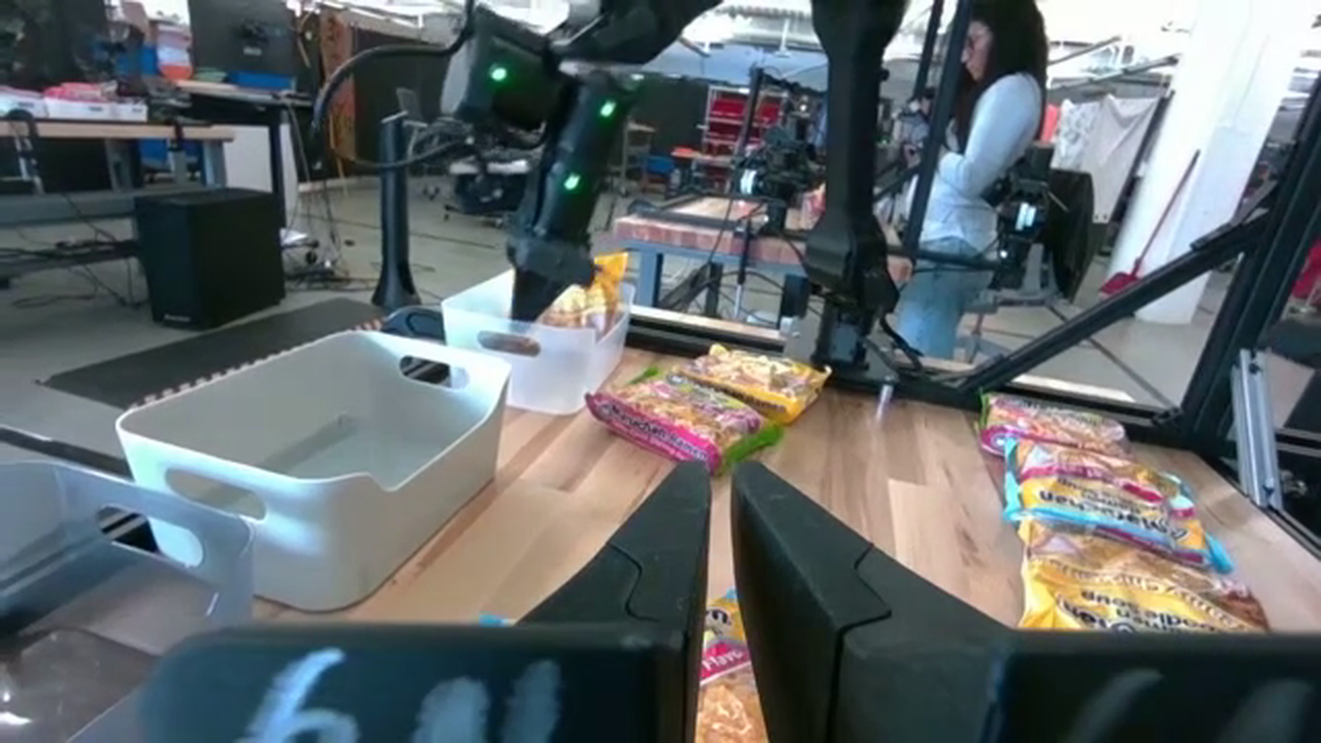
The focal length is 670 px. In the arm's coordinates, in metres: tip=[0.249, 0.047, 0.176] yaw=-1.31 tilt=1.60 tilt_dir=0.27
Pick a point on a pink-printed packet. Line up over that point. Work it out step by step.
Pink-printed packet: pixel (682, 420)
Spot straight below the gripper: below the image
Offset right in the image ≈ 0.015 m
Offset up in the image ≈ 0.399 m
Image right, in the arm's axes = (cos(yaw), sin(yaw)) = (cos(-1.31), sin(-1.31)) = (0.258, -0.966)
Image up, in the arm's axes = (-sin(yaw), cos(yaw)) = (0.966, 0.258)
Move = offset right · image right + offset up · image up = 0.015 · (0.258, -0.966) + 0.399 · (0.966, 0.258) = (0.389, 0.088) m
New position = tip + move = (0.249, 0.047) + (0.389, 0.088) = (0.638, 0.135) m
Distance to move = √(0.389² + 0.088²) = 0.399 m
Lined up before moving (within 0.02 m)? 0.399 ≥ 0.02, so no
